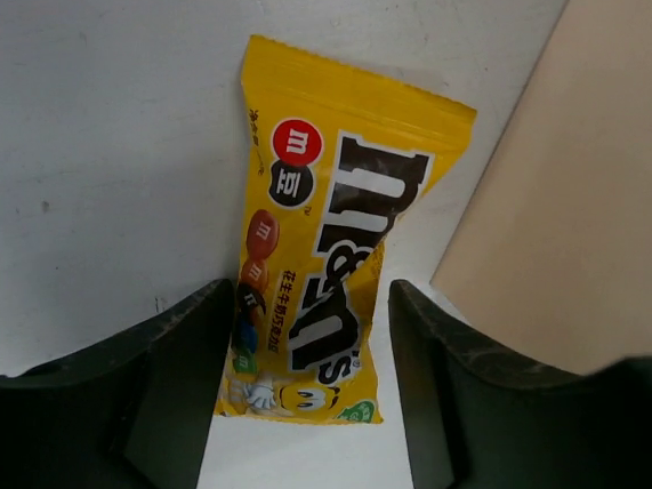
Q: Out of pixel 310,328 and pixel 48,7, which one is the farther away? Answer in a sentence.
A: Comparing how far pixel 310,328 and pixel 48,7 are from the camera, the farther is pixel 310,328.
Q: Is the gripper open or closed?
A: The gripper is open.
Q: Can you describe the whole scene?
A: A yellow M&M's packet lies on a plain pale grey surface, with its lower part between two black gripper fingers. A flat tan object with straight edges is on the right side of the view.
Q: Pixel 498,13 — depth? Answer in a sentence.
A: From where the picture was taken, pixel 498,13 is about 133 mm away.
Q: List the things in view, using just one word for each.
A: Packet, gripper, surface, panel
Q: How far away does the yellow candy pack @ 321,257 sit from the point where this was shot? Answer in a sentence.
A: The yellow candy pack @ 321,257 lies at roughly 128 mm from the camera.
